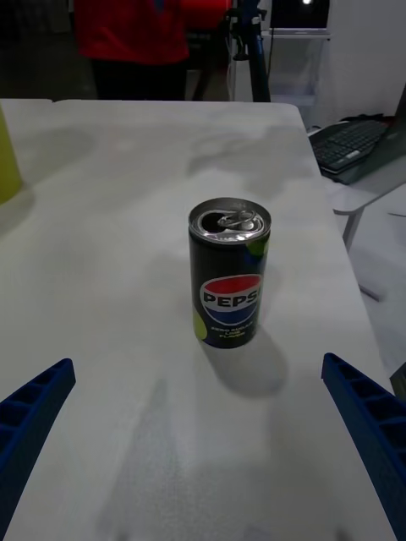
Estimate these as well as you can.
The breadth of the small dark Pepsi can @ [228, 271] is about 4.7 cm.
In this image, the depth of the keyboard @ [355, 145] is roughly 93.3 cm.
The longest measurement of the small dark Pepsi can @ [228, 271] is around 11.2 cm.
From the lens, the small dark Pepsi can @ [228, 271] is about 20.4 cm away.
